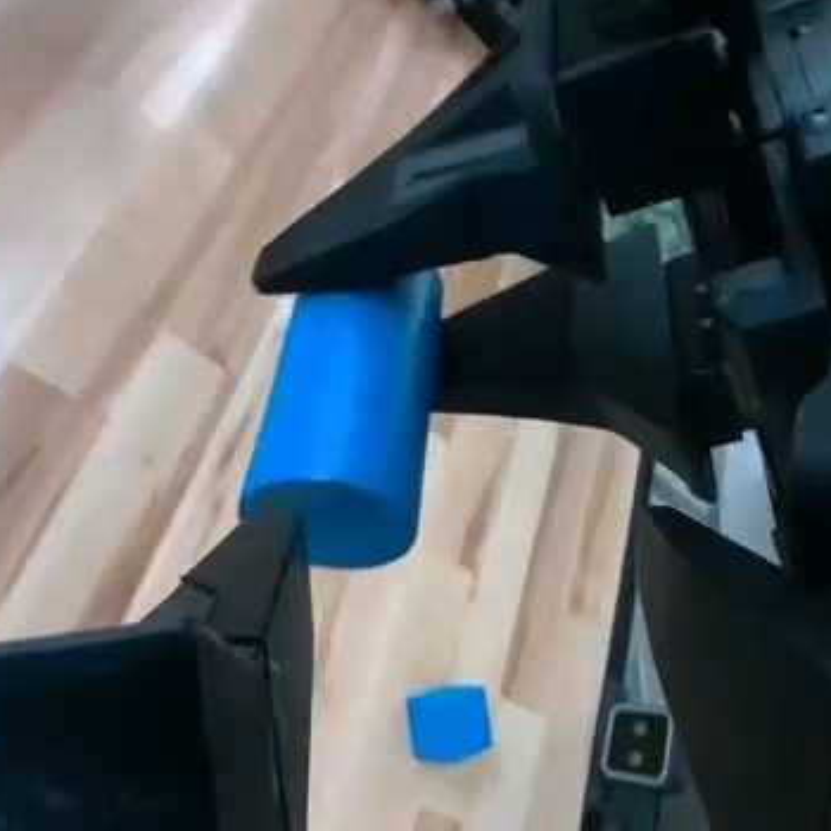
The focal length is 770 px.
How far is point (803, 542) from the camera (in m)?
0.08
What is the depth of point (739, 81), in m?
0.11
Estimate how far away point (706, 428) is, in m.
0.15
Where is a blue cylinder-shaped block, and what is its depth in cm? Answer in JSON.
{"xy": [338, 454], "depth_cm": 12.4}
